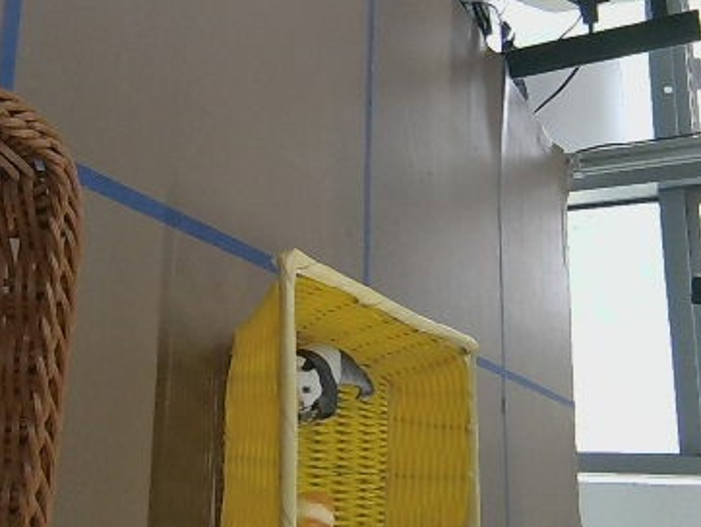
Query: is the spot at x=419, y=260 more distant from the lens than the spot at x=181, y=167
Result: Yes
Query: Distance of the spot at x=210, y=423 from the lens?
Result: 50.6 centimetres
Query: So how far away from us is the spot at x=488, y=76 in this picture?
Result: 112.8 centimetres
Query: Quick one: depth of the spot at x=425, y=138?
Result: 88.7 centimetres
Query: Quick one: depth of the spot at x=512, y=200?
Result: 118.9 centimetres
